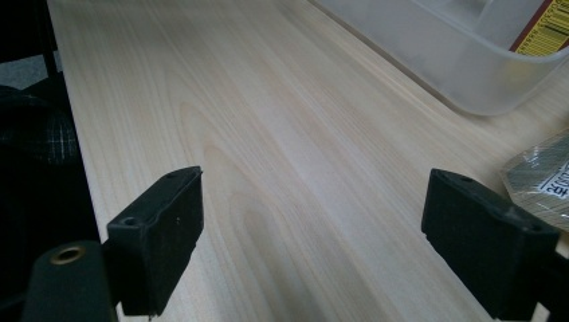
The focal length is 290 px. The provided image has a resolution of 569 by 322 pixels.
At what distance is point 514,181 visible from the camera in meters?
0.144

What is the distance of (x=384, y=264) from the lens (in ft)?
0.443

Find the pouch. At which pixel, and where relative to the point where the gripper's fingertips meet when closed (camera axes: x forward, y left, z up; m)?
[544, 175], offset (0.030, -0.119, 0.000)

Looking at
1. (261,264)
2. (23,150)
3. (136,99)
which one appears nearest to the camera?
(261,264)

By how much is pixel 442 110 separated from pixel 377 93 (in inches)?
1.64

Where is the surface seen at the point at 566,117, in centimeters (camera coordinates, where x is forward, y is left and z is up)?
(18.1, -17.6, 2.7)

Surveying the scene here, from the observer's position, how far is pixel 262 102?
0.639 feet

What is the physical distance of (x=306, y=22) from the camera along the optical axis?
244mm

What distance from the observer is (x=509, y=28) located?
16.2 centimetres

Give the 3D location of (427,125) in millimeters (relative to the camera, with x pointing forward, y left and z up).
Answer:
(180, -89, 22)

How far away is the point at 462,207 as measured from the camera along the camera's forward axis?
2.91 inches

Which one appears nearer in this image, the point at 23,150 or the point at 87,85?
the point at 87,85

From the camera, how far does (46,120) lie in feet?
0.873

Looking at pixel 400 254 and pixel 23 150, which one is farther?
pixel 23 150

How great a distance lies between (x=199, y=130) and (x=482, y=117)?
17.8 centimetres

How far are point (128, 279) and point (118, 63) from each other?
209mm

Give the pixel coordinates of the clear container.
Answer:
(470, 66)

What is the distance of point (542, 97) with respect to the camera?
0.190 metres

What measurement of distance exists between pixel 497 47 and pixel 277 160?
123 mm
